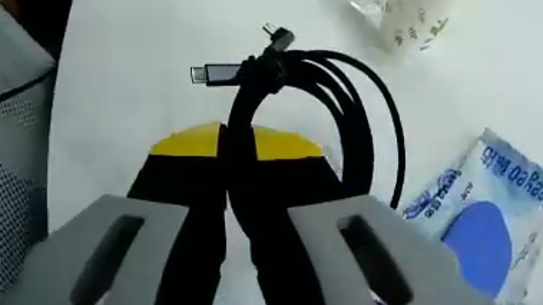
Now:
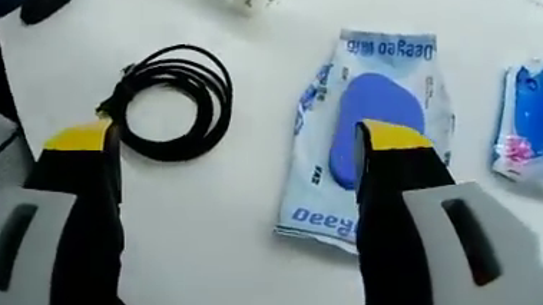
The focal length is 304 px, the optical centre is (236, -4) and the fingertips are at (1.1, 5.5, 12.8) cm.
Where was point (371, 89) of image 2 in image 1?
[481, 224]
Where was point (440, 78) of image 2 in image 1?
[542, 238]
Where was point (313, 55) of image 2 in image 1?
[442, 143]
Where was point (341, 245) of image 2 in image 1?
out of view
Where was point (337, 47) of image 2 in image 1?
[473, 150]
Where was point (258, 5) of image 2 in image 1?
[408, 46]
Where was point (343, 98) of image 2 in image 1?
[451, 223]
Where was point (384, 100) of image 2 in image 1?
[486, 247]
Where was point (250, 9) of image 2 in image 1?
[397, 47]
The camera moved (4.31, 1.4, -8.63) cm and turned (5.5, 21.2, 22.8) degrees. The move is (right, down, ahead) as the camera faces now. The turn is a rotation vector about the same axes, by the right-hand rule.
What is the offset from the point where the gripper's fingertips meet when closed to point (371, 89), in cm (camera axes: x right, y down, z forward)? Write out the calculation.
Match in image 1: (481, 224)
Lens distortion: too large to triangulate
Depth ≈ 23.4 cm
Right of the camera ≈ 11.6 cm
Down from the camera ≈ 8.0 cm
Offset = (right, down, depth) − fingertips = (11.6, 8.0, 23.4) − (1.1, 5.5, 12.8) = (10.5, 2.5, 10.6) cm
Between the fingers? no
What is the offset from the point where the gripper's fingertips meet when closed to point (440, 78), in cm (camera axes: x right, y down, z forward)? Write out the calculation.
Match in image 1: (542, 238)
Lens distortion: too large to triangulate
Depth ≈ 22.5 cm
Right of the camera ≈ 18.6 cm
Down from the camera ≈ 7.5 cm
Offset = (right, down, depth) − fingertips = (18.6, 7.5, 22.5) − (1.1, 5.5, 12.8) = (17.5, 2.0, 9.7) cm
Between the fingers? no
